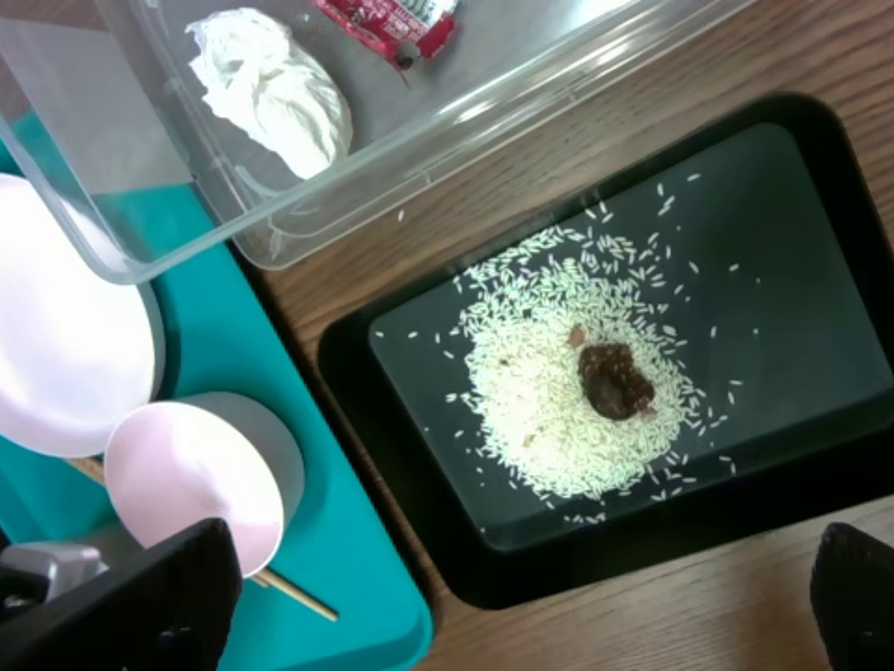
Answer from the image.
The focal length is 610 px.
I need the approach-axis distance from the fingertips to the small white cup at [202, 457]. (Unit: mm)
244 mm ahead.

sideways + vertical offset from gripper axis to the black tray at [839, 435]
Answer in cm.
It's 16.3 cm right and 10.6 cm down in the gripper's frame.

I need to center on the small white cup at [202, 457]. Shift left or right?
Confirmed: left.

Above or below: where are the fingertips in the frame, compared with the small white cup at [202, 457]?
In the frame, the fingertips are below the small white cup at [202, 457].

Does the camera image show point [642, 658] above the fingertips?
No.

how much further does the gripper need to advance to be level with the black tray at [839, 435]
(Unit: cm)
Around 19.0 cm forward.

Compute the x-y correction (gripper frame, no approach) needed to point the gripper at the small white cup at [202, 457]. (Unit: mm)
You'd move 207 mm left and 161 mm down.

